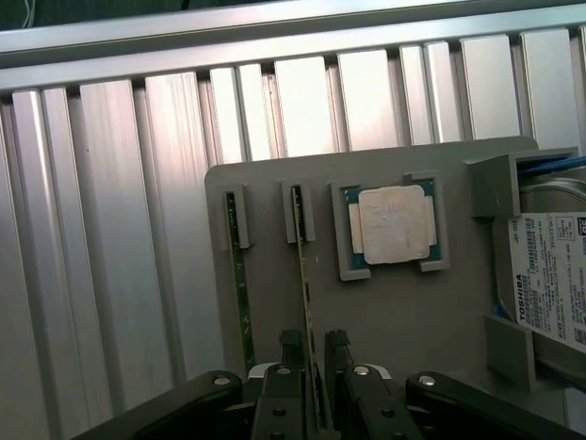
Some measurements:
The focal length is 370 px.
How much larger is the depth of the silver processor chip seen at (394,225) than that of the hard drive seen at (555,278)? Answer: 0.038 metres
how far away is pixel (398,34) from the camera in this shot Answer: 0.235 metres
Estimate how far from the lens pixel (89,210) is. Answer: 0.226 metres
